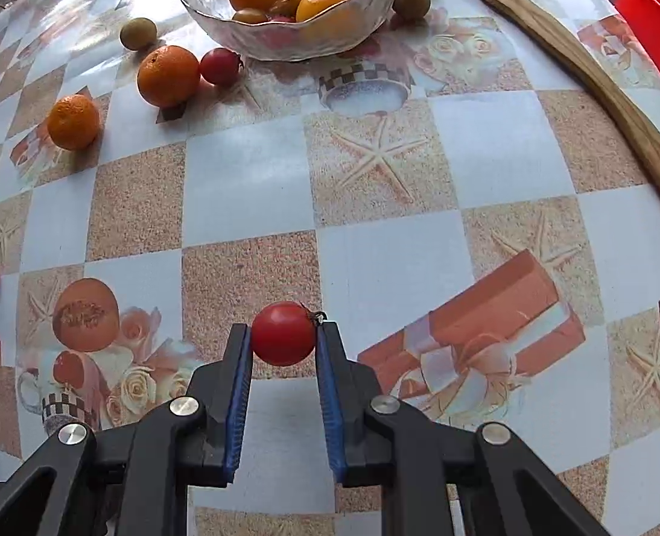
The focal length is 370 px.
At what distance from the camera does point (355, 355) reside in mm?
150

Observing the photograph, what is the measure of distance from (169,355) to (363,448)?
4.66 inches

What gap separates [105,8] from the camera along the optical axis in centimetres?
23.8

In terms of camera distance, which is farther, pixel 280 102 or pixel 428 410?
pixel 280 102

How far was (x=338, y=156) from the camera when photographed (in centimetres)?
17.0

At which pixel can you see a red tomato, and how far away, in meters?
(220, 66), 0.174 meters

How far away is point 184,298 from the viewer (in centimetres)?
16.4

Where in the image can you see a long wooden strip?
(593, 84)

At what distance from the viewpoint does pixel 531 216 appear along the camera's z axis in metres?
0.153

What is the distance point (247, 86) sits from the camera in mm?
188

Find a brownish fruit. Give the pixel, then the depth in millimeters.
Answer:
(139, 33), 195 millimeters

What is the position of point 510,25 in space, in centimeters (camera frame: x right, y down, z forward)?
(12.1, -14.9, 17.8)

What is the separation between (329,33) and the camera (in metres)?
0.151

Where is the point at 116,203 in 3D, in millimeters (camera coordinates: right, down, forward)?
(-119, -35, 181)

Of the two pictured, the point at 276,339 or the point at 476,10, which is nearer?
the point at 276,339

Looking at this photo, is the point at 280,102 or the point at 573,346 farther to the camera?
the point at 280,102

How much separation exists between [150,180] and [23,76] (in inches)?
9.99

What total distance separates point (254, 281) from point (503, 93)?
0.162m

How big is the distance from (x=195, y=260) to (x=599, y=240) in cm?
19.7

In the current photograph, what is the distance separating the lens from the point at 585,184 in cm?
15.2
